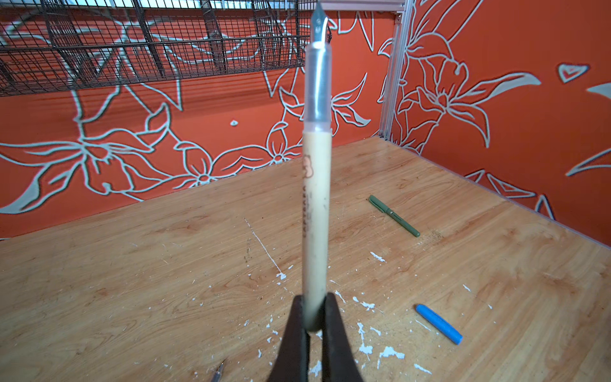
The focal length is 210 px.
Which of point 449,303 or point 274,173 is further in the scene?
point 274,173

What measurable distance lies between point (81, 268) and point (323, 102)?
1.832 ft

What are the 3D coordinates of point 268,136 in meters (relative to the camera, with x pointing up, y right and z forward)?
(0.137, -0.131, 0.672)

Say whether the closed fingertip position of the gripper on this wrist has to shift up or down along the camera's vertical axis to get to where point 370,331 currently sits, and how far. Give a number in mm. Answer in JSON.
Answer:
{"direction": "down", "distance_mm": 140}

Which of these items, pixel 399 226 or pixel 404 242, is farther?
pixel 399 226

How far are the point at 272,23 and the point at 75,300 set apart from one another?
0.632 metres

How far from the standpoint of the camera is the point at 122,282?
0.367 metres

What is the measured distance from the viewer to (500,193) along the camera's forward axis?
23.55 inches

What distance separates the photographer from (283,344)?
0.068 meters

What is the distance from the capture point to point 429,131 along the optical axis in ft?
2.401

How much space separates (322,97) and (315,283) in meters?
0.063

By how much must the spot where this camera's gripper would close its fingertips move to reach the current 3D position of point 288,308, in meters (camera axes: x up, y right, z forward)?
(-0.126, -0.033, 0.231)

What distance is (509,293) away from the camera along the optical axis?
33.1 cm

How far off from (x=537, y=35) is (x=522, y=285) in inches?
19.16

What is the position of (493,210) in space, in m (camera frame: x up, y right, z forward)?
(-0.057, 0.412, 0.484)

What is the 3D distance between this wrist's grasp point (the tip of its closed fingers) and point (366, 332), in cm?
25.8

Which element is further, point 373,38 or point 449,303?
point 373,38

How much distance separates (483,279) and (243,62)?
657 mm

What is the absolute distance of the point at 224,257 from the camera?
0.403 meters

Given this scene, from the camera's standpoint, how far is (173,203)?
53.6 centimetres

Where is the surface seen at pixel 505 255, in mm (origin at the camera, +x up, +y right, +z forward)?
(-122, 352, 386)

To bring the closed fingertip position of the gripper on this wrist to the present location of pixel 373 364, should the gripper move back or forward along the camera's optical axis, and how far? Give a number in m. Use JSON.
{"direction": "forward", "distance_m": 0.172}

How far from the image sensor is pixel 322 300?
8.2cm

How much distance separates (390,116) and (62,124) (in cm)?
93.6

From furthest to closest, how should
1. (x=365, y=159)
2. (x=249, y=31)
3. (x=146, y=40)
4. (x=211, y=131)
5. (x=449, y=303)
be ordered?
1. (x=365, y=159)
2. (x=211, y=131)
3. (x=249, y=31)
4. (x=146, y=40)
5. (x=449, y=303)

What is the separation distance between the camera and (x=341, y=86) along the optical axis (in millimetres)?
717

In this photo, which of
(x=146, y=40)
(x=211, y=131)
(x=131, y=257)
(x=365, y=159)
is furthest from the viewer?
(x=365, y=159)
